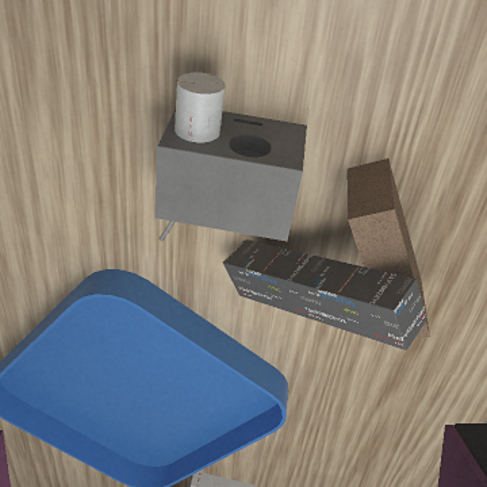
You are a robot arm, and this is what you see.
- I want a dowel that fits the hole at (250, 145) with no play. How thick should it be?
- 1.2in.
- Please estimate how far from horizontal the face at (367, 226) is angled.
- 0 deg.
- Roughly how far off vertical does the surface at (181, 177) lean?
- 90 deg.
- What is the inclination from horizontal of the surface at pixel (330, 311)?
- 33 deg.
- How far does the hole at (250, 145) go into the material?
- 0.5in.
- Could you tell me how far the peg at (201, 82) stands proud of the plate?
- 1.5in.
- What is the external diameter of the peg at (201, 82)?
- 1.3in.
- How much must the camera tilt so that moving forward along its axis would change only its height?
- 40 deg.
